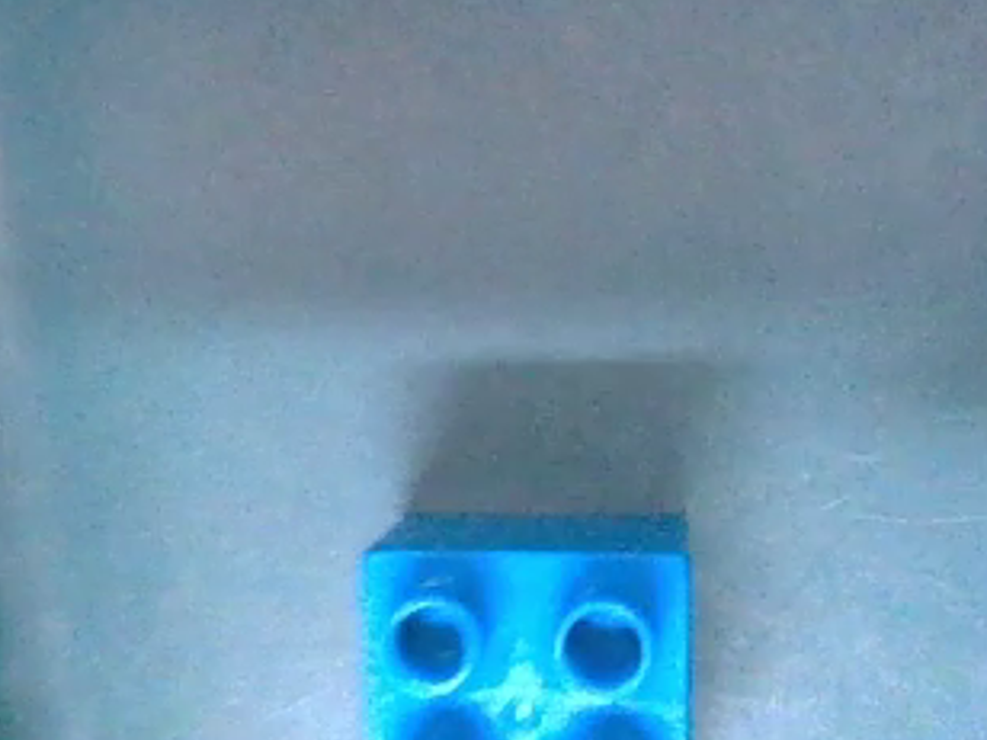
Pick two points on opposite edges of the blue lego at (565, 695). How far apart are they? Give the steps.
Real span ≈ 3.0 cm
Edges: (366, 695), (690, 695)
Span in the image = 690 − 366 = 324 px
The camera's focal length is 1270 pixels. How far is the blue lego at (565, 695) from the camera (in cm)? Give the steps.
Distance = focal length × real span / span in the image = 1270 × 3.0 / 324 = 11.8 cm
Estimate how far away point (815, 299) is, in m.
0.130
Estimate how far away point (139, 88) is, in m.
0.138
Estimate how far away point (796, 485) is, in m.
0.132
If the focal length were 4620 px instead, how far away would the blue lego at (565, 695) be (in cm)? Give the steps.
Distance = focal length × real span / span in the image = 4620 × 3.0 / 324 = 42.8 cm
